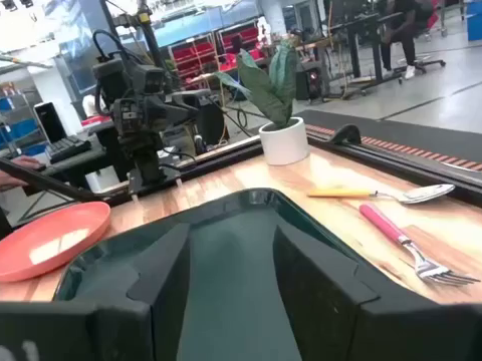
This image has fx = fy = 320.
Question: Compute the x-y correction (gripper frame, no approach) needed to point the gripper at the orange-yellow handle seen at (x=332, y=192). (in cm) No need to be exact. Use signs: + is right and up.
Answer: (+20, -14)

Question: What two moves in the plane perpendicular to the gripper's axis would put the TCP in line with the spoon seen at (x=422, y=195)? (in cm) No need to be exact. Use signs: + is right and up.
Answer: (+28, -11)

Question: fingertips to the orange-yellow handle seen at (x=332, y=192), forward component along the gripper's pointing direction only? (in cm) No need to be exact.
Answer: 37

